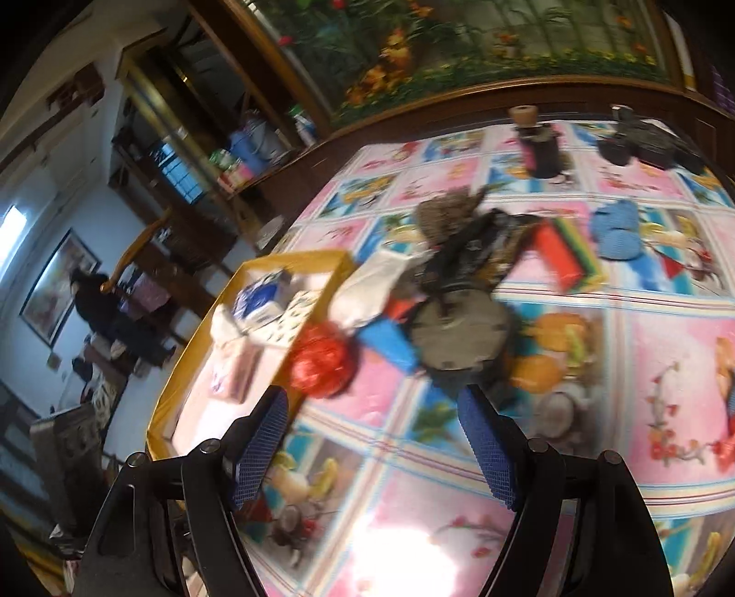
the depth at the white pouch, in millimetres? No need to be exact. ~237 millimeters
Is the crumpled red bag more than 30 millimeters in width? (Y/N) Y
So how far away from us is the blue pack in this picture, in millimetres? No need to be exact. ~217 millimeters
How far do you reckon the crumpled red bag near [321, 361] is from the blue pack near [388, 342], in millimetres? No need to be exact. ~56 millimeters
